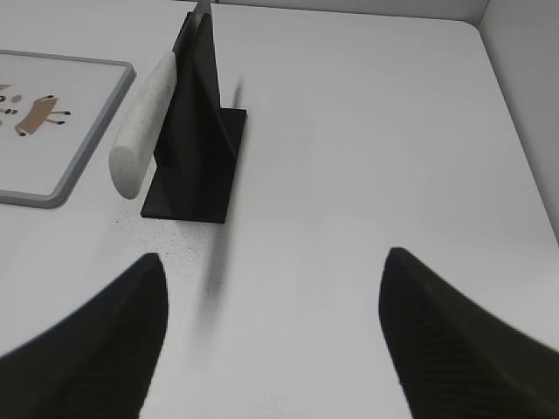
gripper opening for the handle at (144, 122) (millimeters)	25
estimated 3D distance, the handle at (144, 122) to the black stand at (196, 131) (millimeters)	117
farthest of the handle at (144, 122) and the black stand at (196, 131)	black stand
